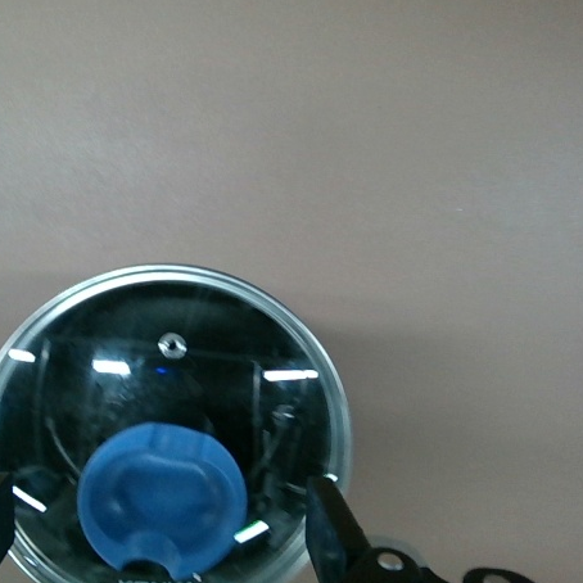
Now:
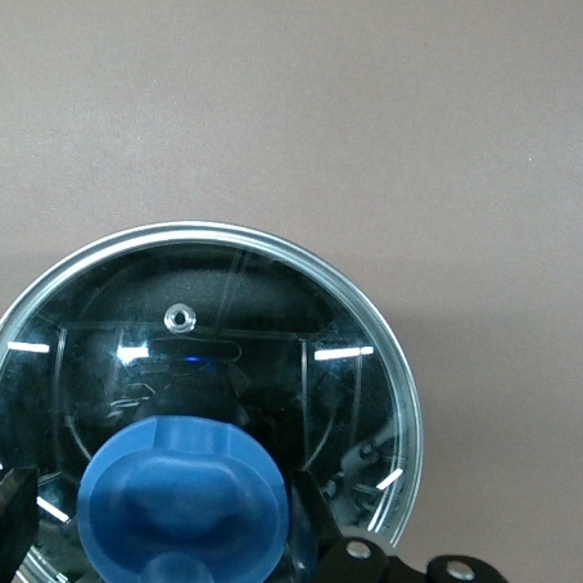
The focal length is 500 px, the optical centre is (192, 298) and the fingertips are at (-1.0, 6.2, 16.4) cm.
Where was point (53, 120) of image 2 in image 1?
[55, 146]
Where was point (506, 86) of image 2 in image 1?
[443, 147]
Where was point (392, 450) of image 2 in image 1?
[325, 458]
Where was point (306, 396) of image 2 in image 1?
[256, 409]
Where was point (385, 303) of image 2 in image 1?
[333, 324]
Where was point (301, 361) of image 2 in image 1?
[253, 380]
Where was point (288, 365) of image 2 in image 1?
[246, 383]
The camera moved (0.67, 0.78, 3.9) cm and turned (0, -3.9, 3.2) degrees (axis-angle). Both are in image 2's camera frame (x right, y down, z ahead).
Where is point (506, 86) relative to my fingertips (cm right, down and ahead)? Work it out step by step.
In image 1: (443, 147)
Lens distortion: small
Without the rotation = (443, 147) rotated by (0, 3.9, -3.2) degrees = (478, 126)
Parallax in y = 126 - 86 = 40 px
Pixels from centre = 126 - 298 = -172 px
Depth = (focal length * move down - pixels from centre * move ahead) / parallax = (500 * 0.78 - (-172) * 3.9) / 40 = (390 - (-670.8)) / 40 = 1060.8 / 40 = 26.5 cm
Right of the camera: about 16.9 cm
Down from the camera: about -11.4 cm
From the fingertips = (right, down, depth) - fingertips = (16.9, -11.4, 26.5) - (-1.0, 6.2, 16.4) = (17.9, -17.6, 10.1) cm
Between the fingers? no
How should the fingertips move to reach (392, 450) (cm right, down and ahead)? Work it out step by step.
In image 1: (325, 458)
Lens distortion: small, but the point shifts too little to triangulate reliably
Depth by eye: about 18.0 cm
Right of the camera = (x - centre x) * depth / focal length = (392 - 192) * 18.0 / 500 = 7.2 cm
Down from the camera = (y - centre y) * depth / focal length = (450 - 298) * 18.0 / 500 = 5.5 cm
From the fingertips = (right, down, depth) - fingertips = (7.2, 5.5, 18.0) - (-1.0, 6.2, 16.4) = (8.2, -0.7, 1.6) cm
Between the fingers? no
